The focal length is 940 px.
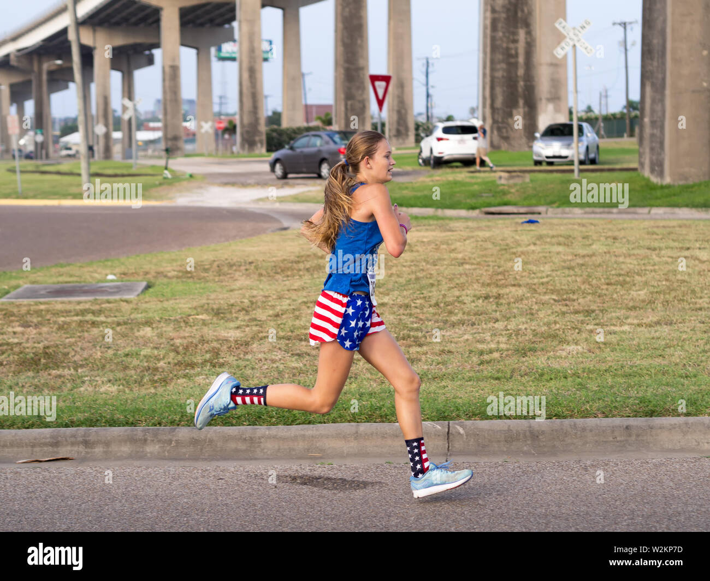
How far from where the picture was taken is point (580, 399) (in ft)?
21.1

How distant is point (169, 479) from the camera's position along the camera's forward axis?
542 cm

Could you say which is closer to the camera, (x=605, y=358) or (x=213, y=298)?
(x=605, y=358)

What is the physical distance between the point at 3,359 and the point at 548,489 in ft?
17.2

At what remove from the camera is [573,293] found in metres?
10.8

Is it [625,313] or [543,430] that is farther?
[625,313]

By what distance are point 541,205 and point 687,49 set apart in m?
4.68

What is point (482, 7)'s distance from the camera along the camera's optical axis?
38.2 metres

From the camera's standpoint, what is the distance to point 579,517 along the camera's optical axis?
4.64 metres

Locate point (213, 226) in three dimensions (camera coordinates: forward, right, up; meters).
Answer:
(20.81, -3.15, 1.43)

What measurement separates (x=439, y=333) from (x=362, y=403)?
2.59m

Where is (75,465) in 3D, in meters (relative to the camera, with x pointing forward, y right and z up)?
(5.78, -1.73, -1.08)

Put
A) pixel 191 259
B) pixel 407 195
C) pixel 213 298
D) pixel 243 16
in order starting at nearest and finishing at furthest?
pixel 213 298, pixel 191 259, pixel 407 195, pixel 243 16

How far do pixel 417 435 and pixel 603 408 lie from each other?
1.85 metres

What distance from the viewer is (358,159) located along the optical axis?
479 centimetres

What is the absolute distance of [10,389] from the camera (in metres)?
7.18

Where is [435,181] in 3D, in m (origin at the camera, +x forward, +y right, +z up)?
(28.22, 2.43, 3.30)

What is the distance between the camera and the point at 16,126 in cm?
3381

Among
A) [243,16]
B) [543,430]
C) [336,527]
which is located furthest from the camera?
[243,16]

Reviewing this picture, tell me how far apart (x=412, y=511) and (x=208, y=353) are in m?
3.93

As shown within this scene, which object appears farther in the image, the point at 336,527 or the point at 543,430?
the point at 543,430

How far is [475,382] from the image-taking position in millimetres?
7090

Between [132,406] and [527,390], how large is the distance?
2.81 metres
